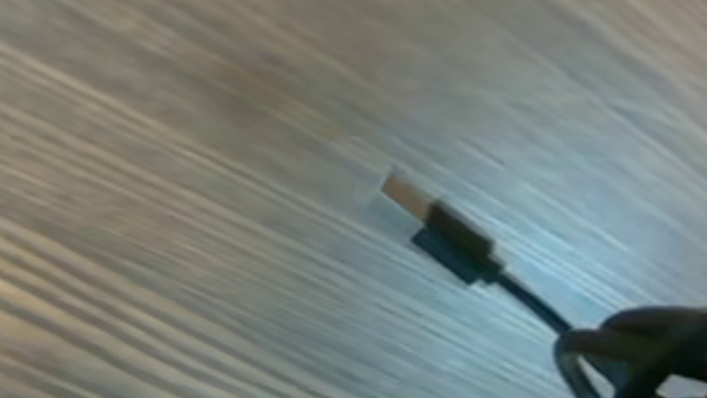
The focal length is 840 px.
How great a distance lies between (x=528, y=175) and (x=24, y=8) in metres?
0.14

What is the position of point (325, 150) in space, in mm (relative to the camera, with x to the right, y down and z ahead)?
(-8, -13, 221)

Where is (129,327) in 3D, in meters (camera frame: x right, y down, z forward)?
(-0.060, 0.034, 0.217)

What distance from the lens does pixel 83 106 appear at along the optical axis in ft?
0.64

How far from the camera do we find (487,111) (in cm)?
23.4

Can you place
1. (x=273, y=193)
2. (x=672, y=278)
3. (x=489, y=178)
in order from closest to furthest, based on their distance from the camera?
(x=273, y=193), (x=489, y=178), (x=672, y=278)

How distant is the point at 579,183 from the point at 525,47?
46mm

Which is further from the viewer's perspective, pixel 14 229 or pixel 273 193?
pixel 273 193

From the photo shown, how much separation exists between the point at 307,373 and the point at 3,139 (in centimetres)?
10.8

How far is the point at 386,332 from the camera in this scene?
246mm

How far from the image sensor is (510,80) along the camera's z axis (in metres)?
0.23

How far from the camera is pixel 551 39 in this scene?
0.23 m

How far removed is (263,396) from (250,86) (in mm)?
91

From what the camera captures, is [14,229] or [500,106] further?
[500,106]

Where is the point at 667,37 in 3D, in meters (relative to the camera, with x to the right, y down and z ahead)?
(0.088, -0.046, 0.248)

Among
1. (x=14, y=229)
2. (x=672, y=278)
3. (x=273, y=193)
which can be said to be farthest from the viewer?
(x=672, y=278)

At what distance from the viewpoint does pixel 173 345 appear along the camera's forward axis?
0.732 feet

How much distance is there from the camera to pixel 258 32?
20.4 cm

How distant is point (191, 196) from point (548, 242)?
0.360 ft

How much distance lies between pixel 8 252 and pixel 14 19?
58mm

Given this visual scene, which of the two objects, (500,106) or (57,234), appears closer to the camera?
(57,234)

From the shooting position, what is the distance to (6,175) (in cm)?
19.3

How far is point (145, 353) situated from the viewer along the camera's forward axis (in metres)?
0.22
